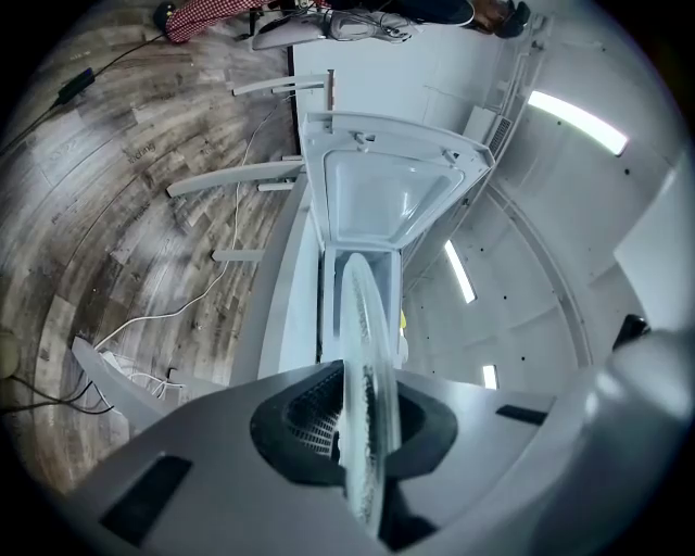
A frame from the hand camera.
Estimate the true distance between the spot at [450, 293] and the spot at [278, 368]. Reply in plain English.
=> The Euclidean distance from the spot at [450, 293] to the spot at [278, 368] measures 159.3in.
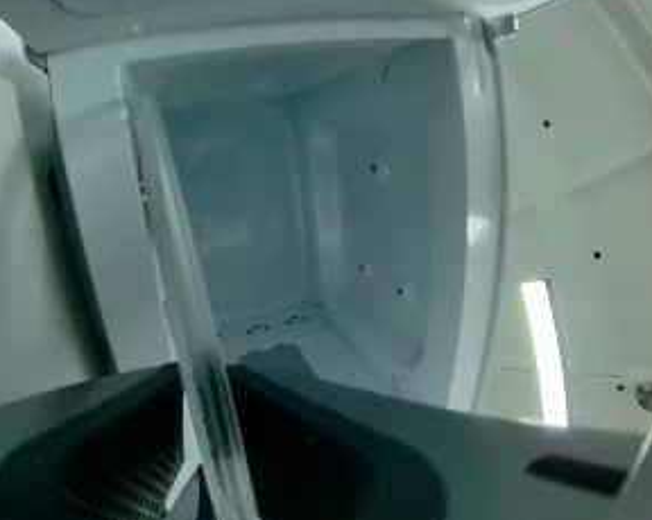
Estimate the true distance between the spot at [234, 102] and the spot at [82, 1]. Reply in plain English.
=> The Euclidean distance from the spot at [234, 102] to the spot at [82, 1] measures 12.1in.
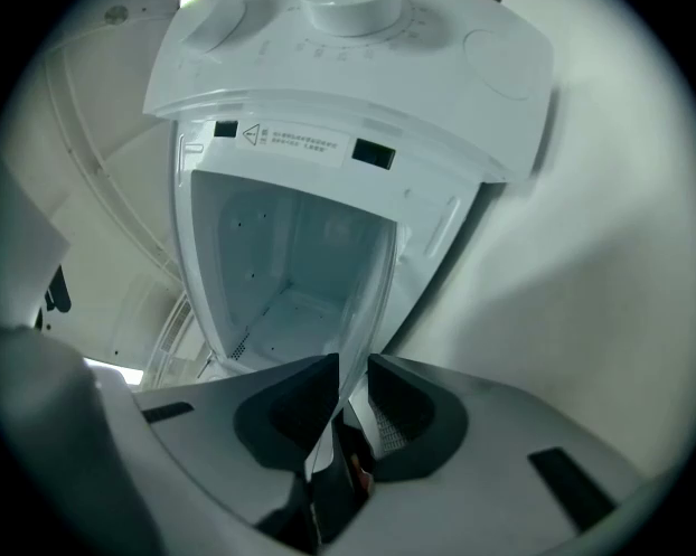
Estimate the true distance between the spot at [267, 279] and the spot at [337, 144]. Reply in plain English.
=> The Euclidean distance from the spot at [267, 279] to the spot at [337, 144] measures 12.8in.
